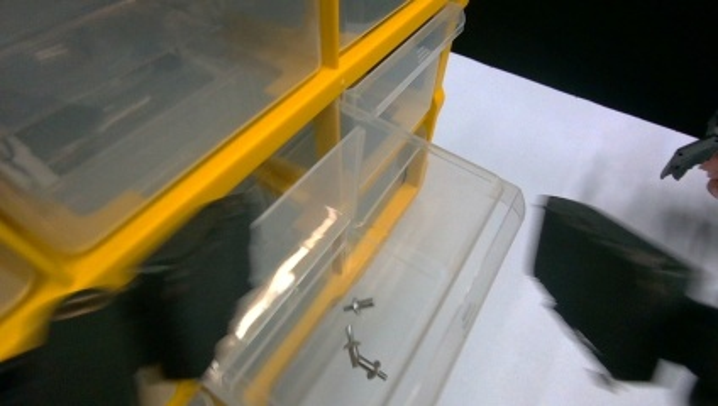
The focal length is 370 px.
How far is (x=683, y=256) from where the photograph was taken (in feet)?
1.174

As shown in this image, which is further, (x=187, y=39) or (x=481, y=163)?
(x=481, y=163)

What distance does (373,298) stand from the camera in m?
0.318

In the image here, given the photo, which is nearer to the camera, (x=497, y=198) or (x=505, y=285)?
(x=497, y=198)

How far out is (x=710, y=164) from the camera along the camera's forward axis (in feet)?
1.011

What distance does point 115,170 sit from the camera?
9.8 centimetres

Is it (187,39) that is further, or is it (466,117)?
(466,117)

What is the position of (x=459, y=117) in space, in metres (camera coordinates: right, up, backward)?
(0.133, 0.110, -0.473)

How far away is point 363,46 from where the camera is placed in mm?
173

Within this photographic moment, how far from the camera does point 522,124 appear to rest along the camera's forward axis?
0.469 meters

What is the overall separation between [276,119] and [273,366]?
0.646 feet

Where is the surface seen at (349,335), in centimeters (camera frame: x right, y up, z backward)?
(-0.6, -10.9, -29.8)

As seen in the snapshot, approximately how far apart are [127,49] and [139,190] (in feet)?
0.130

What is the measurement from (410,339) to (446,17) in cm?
23.8

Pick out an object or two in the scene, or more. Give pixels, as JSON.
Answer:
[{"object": "clear plastic drawer", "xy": [398, 279]}]

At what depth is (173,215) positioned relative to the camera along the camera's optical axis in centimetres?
11.3

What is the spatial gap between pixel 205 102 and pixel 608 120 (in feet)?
1.738

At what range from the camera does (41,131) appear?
0.079m
